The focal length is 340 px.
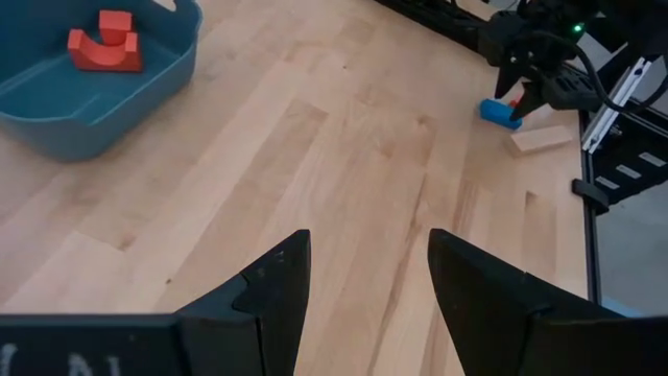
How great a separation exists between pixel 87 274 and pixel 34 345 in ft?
0.976

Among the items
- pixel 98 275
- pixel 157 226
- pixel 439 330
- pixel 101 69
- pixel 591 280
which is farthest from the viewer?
pixel 591 280

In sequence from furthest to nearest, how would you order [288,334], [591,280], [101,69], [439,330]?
[591,280] > [101,69] > [439,330] > [288,334]

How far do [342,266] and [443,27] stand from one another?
46.0 centimetres

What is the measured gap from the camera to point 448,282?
0.090 m

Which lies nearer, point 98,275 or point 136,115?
point 98,275

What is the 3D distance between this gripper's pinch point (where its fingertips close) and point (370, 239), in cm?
25.0

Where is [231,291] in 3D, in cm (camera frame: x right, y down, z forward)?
(-2.1, 2.0, 6.6)

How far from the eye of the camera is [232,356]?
4.8 cm

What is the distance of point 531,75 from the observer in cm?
40.0

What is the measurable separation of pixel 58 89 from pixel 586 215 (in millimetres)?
652

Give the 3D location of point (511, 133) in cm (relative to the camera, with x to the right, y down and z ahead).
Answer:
(26.3, -8.7, 50.5)

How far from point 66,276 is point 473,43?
2.073 ft

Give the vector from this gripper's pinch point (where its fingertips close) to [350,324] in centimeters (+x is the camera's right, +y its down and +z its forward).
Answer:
(0.2, 10.2, 20.0)

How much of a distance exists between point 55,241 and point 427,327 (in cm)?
33.7

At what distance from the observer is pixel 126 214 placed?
0.995 feet

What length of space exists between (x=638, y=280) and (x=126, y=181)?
6.797 feet

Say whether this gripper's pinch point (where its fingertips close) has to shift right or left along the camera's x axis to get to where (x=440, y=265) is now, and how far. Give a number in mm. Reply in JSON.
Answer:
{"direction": "right", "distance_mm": 19}

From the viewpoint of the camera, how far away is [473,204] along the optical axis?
0.417 meters

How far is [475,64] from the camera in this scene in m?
0.565

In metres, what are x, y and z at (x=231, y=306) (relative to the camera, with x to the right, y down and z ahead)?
(-0.019, 0.020, 0.060)

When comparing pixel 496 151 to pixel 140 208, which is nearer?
pixel 140 208

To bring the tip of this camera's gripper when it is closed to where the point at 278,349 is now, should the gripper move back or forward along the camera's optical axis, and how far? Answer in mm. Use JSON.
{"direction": "back", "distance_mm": 40}

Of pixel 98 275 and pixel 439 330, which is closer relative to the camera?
pixel 98 275

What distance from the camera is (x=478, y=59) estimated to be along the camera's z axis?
0.575 m

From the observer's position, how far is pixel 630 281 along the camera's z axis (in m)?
1.547

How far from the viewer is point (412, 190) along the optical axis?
402 mm
